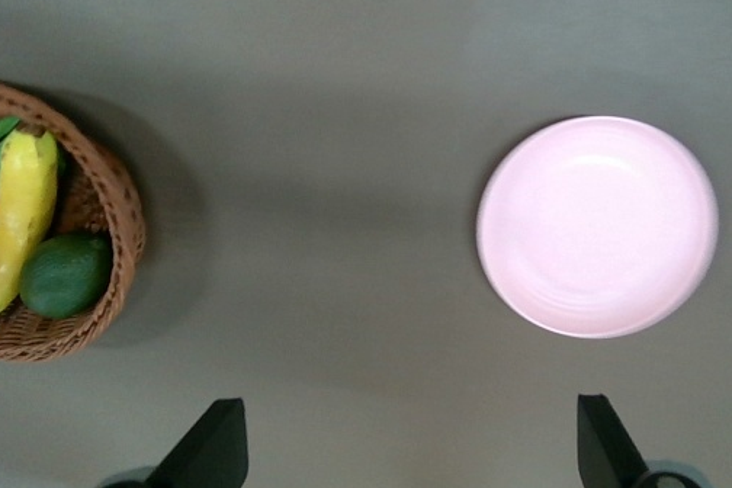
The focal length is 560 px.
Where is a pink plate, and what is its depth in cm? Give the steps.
Location: (599, 209)
Edge pixels: (478, 227), (716, 227)
Apparent span = 716 − 478 = 238 px
Actual span ≈ 20.3 cm
Distance from the camera = focal length × actual span ÷ apparent span = 560 × 20.3 ÷ 238 = 47.8 cm
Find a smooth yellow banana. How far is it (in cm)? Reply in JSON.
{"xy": [28, 173], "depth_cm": 43.3}
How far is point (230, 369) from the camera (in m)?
0.56
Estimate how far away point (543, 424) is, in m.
0.55
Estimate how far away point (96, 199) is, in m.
0.51
